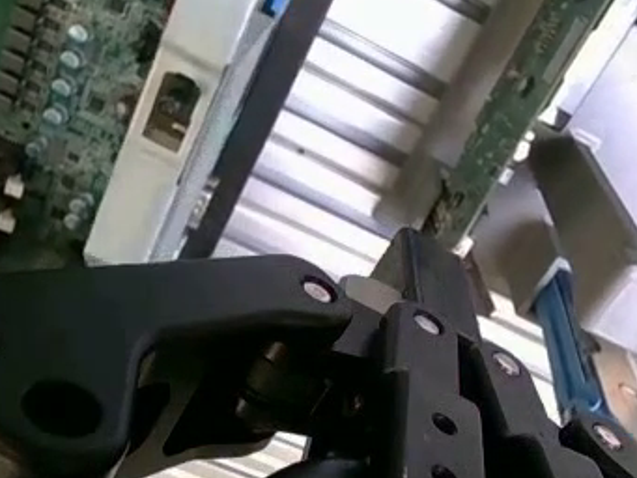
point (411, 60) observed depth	35.0 centimetres
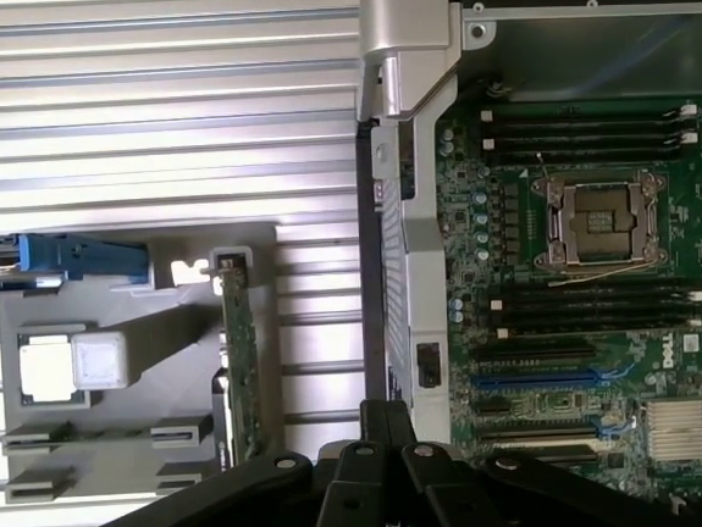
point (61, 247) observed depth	23.3 centimetres
